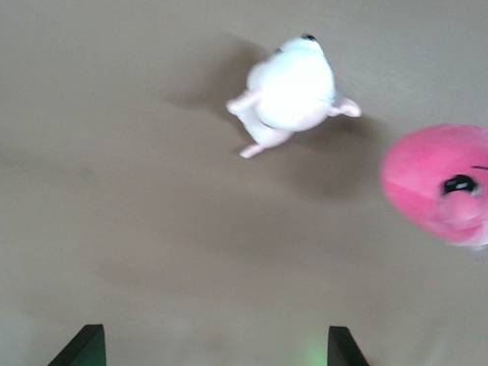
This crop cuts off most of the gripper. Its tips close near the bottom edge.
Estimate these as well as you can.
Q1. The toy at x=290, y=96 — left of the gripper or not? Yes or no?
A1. no

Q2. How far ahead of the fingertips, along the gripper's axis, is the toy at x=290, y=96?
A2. ~11.5 in

